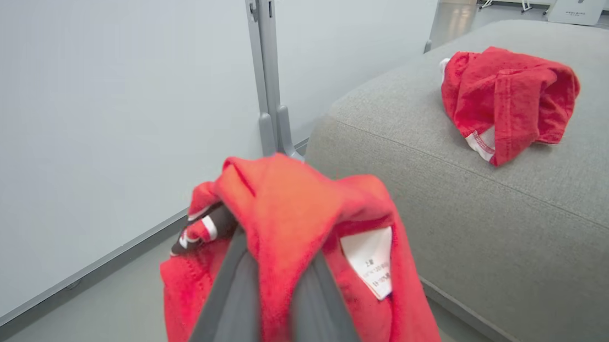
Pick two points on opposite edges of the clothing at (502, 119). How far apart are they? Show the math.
Physical size ~ 14.9 cm
Opposite edges: (491, 164), (518, 54)
Apparent size = sqrt((518 - 491)**2 + (164 - 54)**2) = 113 px
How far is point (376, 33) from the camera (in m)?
0.930
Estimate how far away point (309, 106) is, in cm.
86.2
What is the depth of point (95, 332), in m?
0.540
